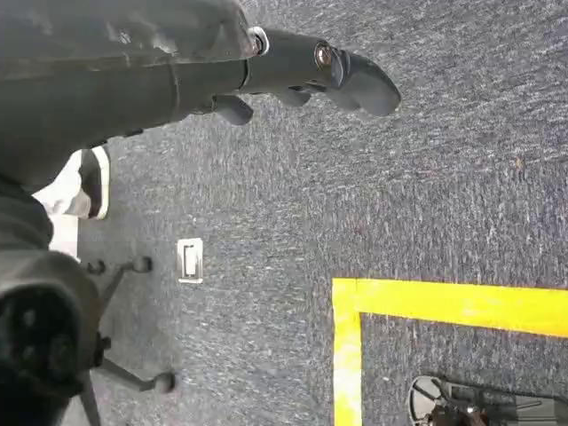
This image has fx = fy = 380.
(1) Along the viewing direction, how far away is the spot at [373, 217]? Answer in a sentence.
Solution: Looking through the camera, the spot at [373, 217] is about 25.8 inches away.
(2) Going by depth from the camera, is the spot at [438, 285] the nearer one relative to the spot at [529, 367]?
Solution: no
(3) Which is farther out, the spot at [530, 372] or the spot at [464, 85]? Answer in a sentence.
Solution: Given the spot at [530, 372] and the spot at [464, 85], the farther one from the lens is the spot at [464, 85].
